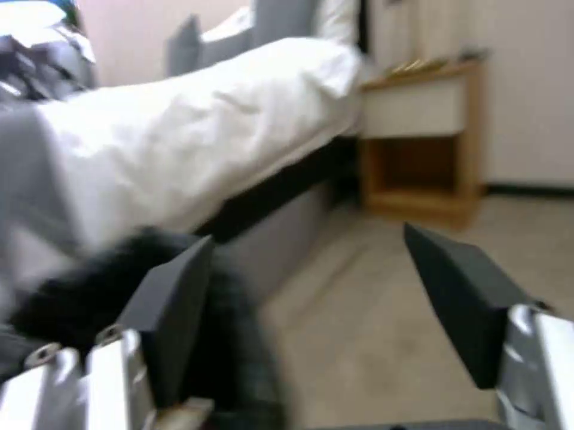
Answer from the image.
Input: For this image, determine the depth of the point at 133,67. I need it in meters.
Output: Looks like 2.836 metres.
Input: Which is the more distant of the point at 348,82 and the point at 384,307?
Output: That would be the point at 348,82.
Input: Can you tell how far the point at 321,359 is from the camera? I need it in meters.
Output: Estimated at 0.740 metres.
